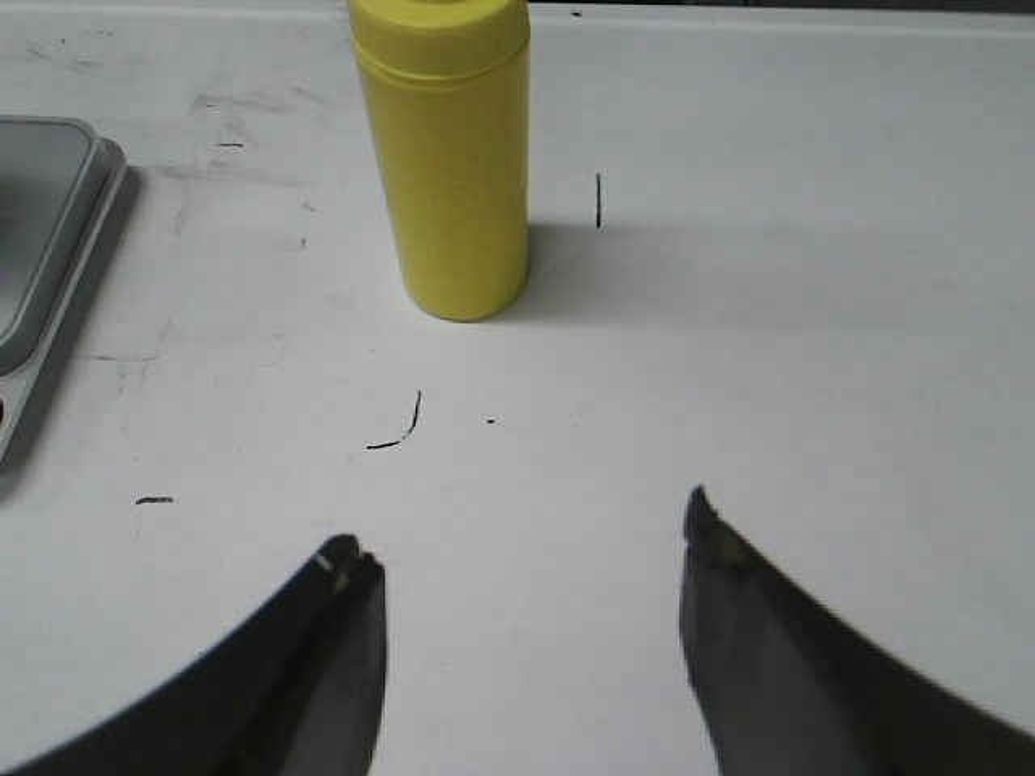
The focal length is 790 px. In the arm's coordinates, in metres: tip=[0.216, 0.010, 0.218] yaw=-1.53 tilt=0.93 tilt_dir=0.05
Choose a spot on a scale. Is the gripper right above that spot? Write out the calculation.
Scale: at (62, 173)
Going straight down, the gripper lands at: (542, 764)
Gap right in the image ~ -0.224 m
Gap up in the image ~ 0.254 m
Image right, in the arm's axes = (cos(yaw), sin(yaw)) = (cos(-1.53), sin(-1.53)) = (0.041, -0.999)
Image up, in the arm's axes = (-sin(yaw), cos(yaw)) = (0.999, 0.041)
Move = gap right * image right + gap up * image up = -0.224 * (0.041, -0.999) + 0.254 * (0.999, 0.041) = (0.245, 0.234) m
Target = tip + move = (0.216, 0.010) + (0.245, 0.234) = (0.461, 0.244) m
Length of the move = sqrt(0.245**2 + 0.234**2) = 0.339 m
Lined up (within 0.02 m)? 0.339 >= 0.02, so no
